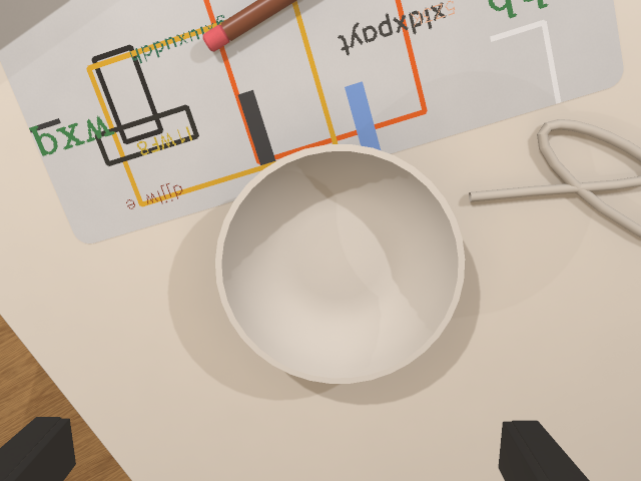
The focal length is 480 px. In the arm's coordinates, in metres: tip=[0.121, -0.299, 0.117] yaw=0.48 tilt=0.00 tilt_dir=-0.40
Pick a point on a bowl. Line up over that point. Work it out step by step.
Bowl: pixel (340, 264)
Where the gripper would land: (307, 274)
Offset right in the image ~ 0.016 m
Offset up in the image ~ 0.005 m
Image right, in the arm's axes = (cos(yaw), sin(yaw)) = (cos(0.48), sin(0.48)) = (0.887, 0.462)
Image up, in the arm's axes = (-sin(yaw), cos(yaw)) = (-0.462, 0.887)
Move = offset right * image right + offset up * image up = 0.016 * (0.887, 0.462) + 0.005 * (-0.462, 0.887) = (0.012, 0.012) m
New position = tip + move = (0.121, -0.299) + (0.012, 0.012) = (0.133, -0.287) m
Distance to move = sqrt(0.012**2 + 0.012**2) = 0.017 m
Lined up before the move (within 0.02 m)? 0.017 < 0.02, so yes
